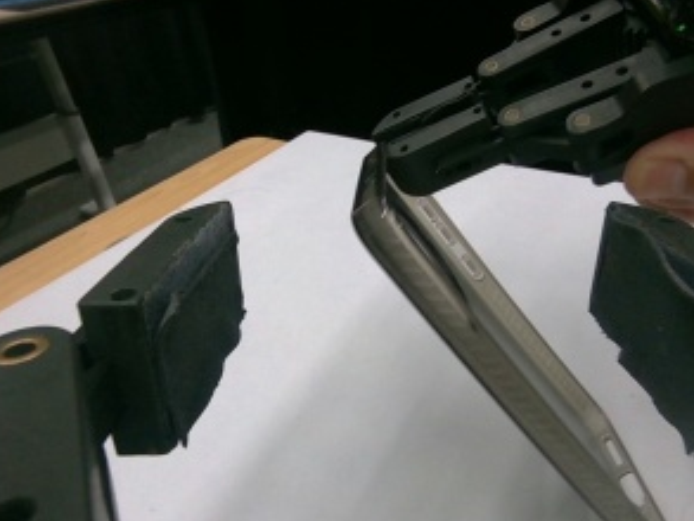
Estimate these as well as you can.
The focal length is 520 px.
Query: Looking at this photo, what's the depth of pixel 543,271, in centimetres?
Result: 35.8
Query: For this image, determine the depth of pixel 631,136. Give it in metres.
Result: 0.144
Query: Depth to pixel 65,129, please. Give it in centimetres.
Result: 165.5
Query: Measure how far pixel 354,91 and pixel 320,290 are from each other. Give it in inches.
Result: 46.3
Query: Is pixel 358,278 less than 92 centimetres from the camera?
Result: yes
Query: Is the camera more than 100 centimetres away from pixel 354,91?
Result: yes
